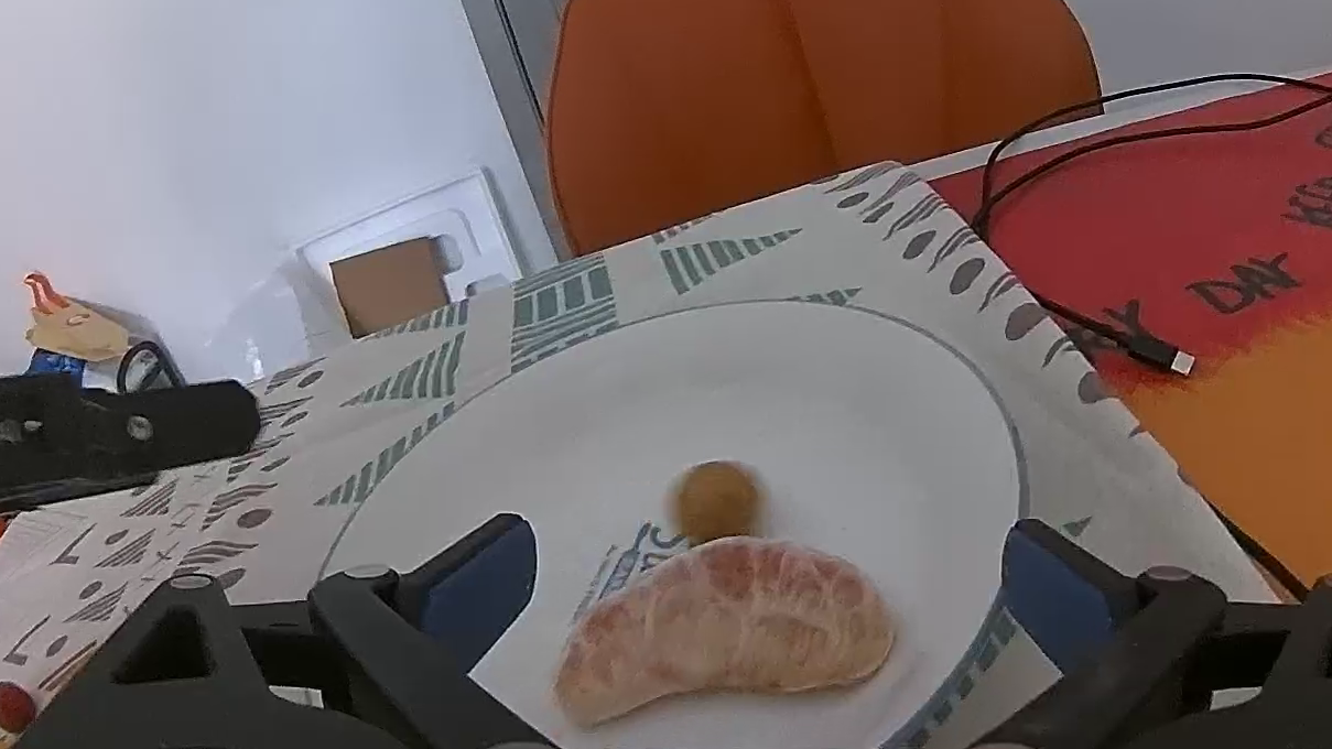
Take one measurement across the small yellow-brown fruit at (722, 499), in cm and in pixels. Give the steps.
True size ≈ 2.8 cm
Opposite edges: (671, 509), (761, 492)
Apparent size = sqrt((761 - 671)^2 + (509 - 492)^2) = 92 px
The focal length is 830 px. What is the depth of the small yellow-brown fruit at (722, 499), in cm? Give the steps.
Depth = focal length * true size / apparent size = 830 * 2.8 / 92 = 25.3 cm
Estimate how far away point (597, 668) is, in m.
0.192
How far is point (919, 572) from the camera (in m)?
0.191
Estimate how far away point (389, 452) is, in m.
0.339
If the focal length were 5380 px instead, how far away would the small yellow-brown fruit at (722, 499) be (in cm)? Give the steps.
Depth = focal length * true size / apparent size = 5380 * 2.8 / 92 = 163.7 cm
